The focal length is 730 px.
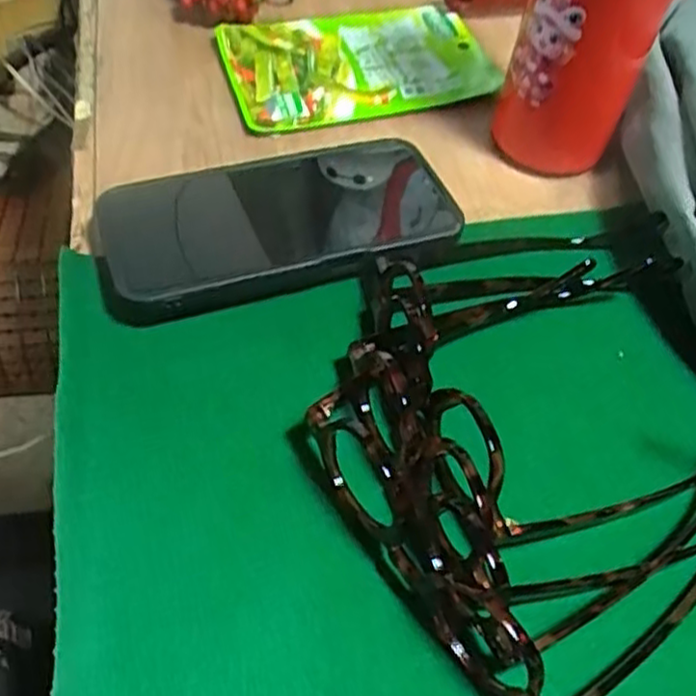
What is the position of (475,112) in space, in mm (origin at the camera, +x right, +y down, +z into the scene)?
(77, -142, 445)

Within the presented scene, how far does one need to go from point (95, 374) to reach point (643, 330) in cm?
25.0

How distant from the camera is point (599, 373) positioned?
1.079 feet

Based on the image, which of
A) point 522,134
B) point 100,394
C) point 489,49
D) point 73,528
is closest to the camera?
point 73,528

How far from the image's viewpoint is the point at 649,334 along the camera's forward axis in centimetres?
35.0

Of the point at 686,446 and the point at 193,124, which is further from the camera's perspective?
the point at 193,124

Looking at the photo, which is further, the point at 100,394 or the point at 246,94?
the point at 246,94

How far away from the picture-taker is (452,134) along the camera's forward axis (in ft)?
1.427

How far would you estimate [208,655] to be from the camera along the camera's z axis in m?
0.251

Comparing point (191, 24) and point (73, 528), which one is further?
point (191, 24)

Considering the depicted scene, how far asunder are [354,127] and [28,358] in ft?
1.867

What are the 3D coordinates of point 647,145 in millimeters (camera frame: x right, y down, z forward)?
(151, -102, 372)

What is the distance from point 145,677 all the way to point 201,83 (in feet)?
1.038

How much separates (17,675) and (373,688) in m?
0.216

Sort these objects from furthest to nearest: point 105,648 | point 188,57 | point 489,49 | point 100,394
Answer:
point 489,49 > point 188,57 > point 100,394 > point 105,648

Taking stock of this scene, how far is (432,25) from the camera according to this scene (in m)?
0.488

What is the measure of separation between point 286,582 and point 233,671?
35mm

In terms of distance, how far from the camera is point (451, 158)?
414mm

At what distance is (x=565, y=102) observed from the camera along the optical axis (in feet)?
1.239

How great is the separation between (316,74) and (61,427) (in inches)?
10.46

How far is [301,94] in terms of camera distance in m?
0.431

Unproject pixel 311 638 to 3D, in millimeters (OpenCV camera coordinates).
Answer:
(-13, 102, 258)

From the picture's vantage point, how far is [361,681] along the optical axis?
0.251 metres
